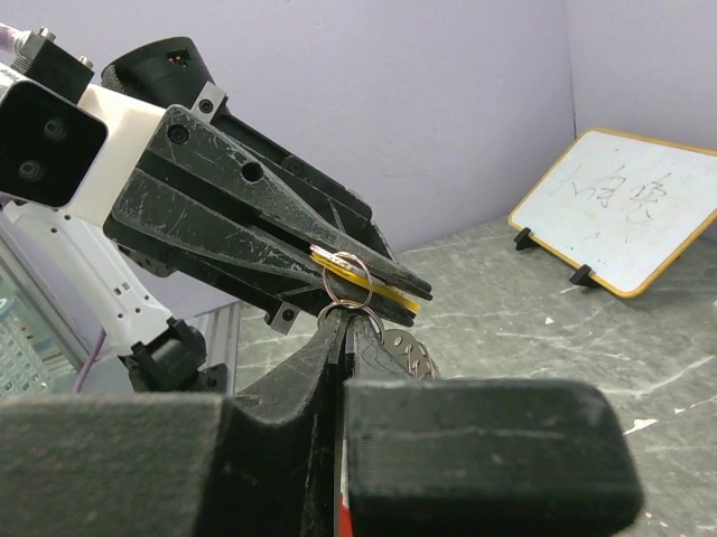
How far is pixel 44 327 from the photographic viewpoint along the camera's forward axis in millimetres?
755

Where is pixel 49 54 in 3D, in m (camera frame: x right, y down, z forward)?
(-0.115, -0.077, 0.158)

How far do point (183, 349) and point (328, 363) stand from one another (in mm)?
477

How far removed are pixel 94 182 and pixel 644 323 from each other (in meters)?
0.571

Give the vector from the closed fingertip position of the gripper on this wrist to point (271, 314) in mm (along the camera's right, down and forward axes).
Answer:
(-45, 8, 71)

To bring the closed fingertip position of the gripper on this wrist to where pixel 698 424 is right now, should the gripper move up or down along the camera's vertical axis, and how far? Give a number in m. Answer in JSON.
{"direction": "down", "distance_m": 0.129}

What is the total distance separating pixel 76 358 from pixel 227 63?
58.5cm

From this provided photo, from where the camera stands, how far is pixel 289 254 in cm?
16.0

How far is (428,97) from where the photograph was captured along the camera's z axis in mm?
768

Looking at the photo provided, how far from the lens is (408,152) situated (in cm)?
80.0

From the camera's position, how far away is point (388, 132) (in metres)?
0.777

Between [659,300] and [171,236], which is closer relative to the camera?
[171,236]

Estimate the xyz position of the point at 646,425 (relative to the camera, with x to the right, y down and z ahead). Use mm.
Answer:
(264, 151, 411)

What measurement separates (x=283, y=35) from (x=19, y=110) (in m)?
0.605

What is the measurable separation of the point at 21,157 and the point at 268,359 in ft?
1.680

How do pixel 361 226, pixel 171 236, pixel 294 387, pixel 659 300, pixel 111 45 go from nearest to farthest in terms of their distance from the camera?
pixel 294 387, pixel 171 236, pixel 361 226, pixel 659 300, pixel 111 45

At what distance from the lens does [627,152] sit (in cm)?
65.5

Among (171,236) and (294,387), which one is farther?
(171,236)

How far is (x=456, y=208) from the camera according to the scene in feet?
2.854

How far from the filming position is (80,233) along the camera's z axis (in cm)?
45.7

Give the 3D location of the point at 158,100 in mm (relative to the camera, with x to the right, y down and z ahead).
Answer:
(-113, -90, 237)

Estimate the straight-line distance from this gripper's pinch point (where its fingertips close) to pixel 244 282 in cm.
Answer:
7.2

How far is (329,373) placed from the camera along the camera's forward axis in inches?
3.61

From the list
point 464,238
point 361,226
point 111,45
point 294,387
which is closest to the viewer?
point 294,387

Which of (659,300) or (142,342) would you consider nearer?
(142,342)

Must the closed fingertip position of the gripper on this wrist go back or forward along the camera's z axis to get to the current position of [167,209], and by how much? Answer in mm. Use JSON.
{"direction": "forward", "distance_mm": 21}

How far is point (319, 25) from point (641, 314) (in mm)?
617
